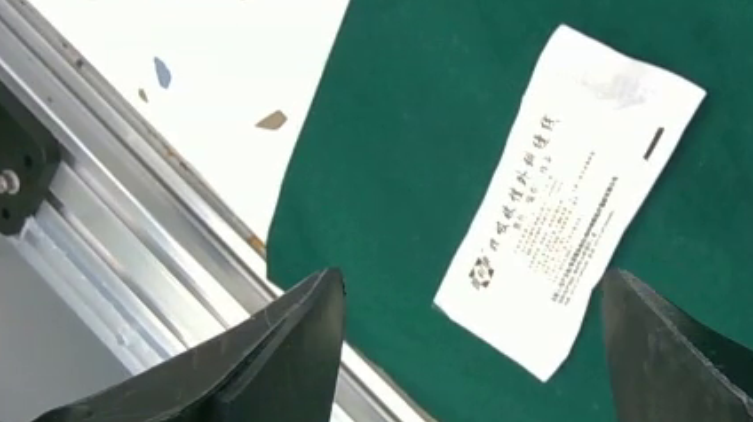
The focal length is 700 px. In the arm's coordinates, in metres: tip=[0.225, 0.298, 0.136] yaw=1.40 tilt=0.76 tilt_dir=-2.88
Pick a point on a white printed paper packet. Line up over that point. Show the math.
White printed paper packet: at (602, 119)
Where the gripper would land: (596, 191)
Error right in the picture ≈ 0.001 m
Error up in the picture ≈ 0.027 m
Picture right, in the arm's axes = (cos(yaw), sin(yaw)) = (cos(1.40), sin(1.40)) = (0.170, 0.985)
Picture up, in the arm's axes = (-sin(yaw), cos(yaw)) = (-0.985, 0.170)
Move = error right · picture right + error up · picture up = 0.001 · (0.170, 0.985) + 0.027 · (-0.985, 0.170) = (-0.026, 0.006) m
Target = tip + move = (0.225, 0.298) + (-0.026, 0.006) = (0.199, 0.304) m
Distance to move = √((-0.026)² + 0.006²) = 0.027 m
Lined up already (within 0.02 m)? 0.027 ≥ 0.02, so no
